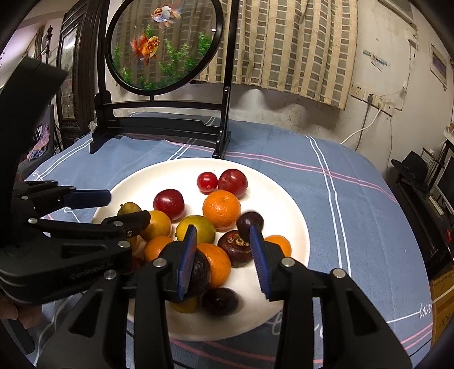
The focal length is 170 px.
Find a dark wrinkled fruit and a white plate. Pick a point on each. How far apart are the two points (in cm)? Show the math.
Dark wrinkled fruit: pixel (249, 218), depth ≈ 16.7 cm
White plate: pixel (265, 197), depth ≈ 24.0 cm
Difference across the image ≈ 3.6 cm
Depth difference = 24.0 − 16.7 = 7.3 cm
Total distance = √(difference across the image² + depth difference²) = √(3.6² + 7.3²) = 8.1 cm
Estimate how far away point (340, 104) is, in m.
0.626
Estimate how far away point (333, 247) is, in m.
0.184
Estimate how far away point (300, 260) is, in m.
0.151
